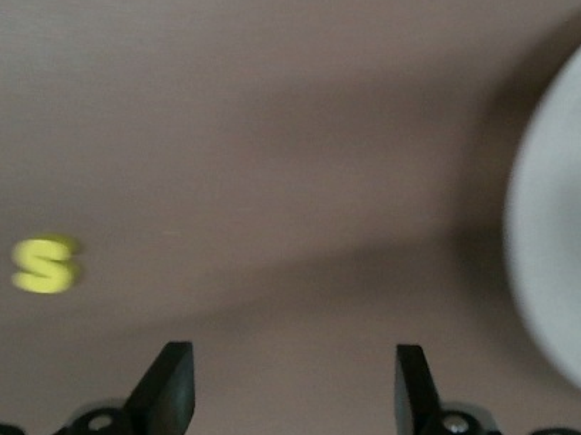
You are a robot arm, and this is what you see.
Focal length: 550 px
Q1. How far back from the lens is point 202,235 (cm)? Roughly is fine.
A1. 24 centimetres

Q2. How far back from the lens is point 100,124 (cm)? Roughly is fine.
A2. 23 centimetres

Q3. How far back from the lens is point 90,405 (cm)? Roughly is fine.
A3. 26 centimetres

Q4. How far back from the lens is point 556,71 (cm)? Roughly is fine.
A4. 21 centimetres

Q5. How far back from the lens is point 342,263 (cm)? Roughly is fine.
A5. 24 centimetres

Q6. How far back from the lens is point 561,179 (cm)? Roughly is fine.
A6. 22 centimetres

